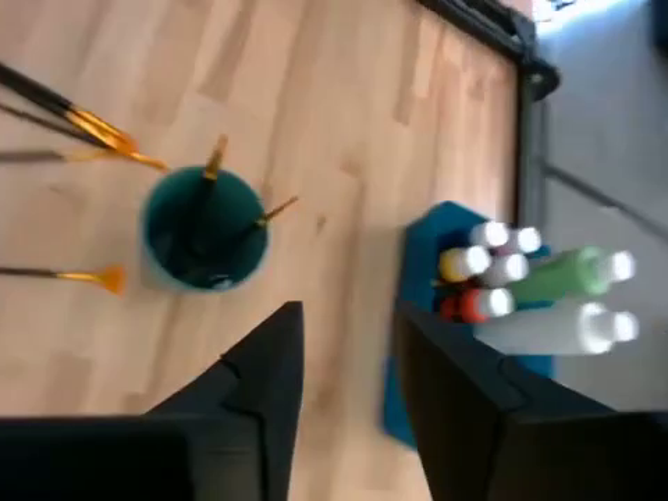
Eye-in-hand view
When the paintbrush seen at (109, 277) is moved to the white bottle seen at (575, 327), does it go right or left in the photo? right
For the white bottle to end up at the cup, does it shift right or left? left
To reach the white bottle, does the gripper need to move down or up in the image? down
